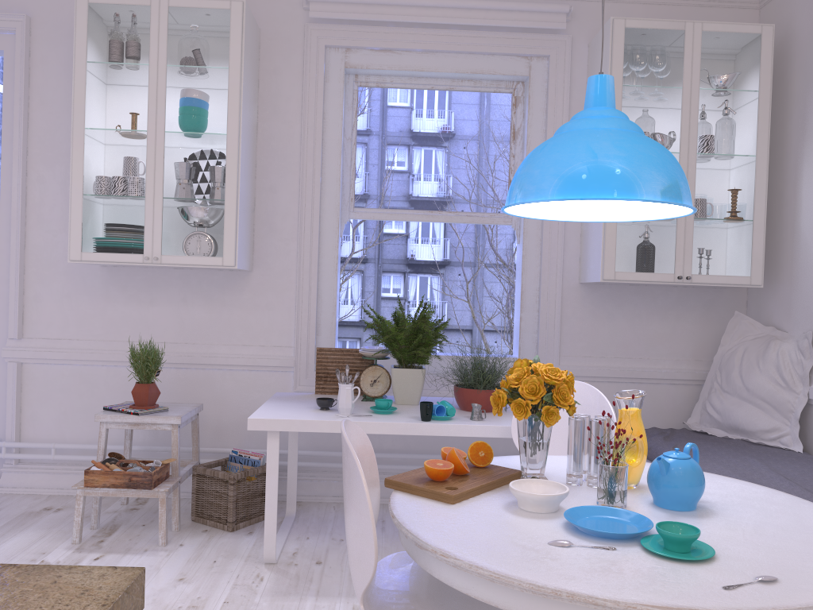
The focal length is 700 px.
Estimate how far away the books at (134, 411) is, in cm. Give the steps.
Edge pixels: (105, 405), (164, 411)
Actual span ≈ 28.3 cm
Span in pixels = √((164 − 105)² + (411 − 405)²) = 59 px
Distance = focal length × actual span ÷ span in pixels = 700 × 28.3 ÷ 59 = 335.8 cm
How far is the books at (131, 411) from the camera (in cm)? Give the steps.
Edge pixels: (102, 409), (167, 411)
Actual span ≈ 31.2 cm
Span in pixels = √((167 − 102)² + (411 − 409)²) = 65 px
Distance = focal length × actual span ÷ span in pixels = 700 × 31.2 ÷ 65 = 336.0 cm
